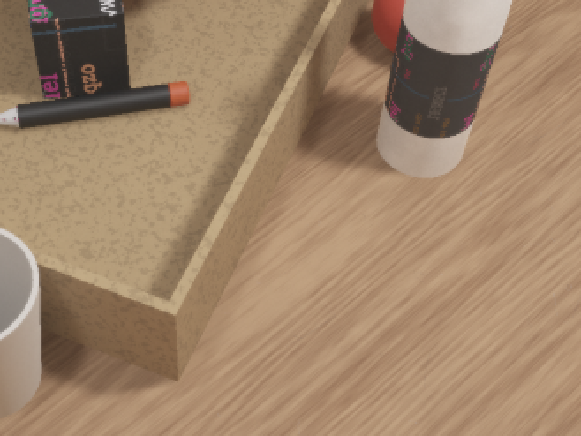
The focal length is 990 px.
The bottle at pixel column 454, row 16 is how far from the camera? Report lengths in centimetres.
56.3

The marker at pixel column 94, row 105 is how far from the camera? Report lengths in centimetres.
67.1

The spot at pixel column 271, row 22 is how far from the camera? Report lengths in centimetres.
75.3

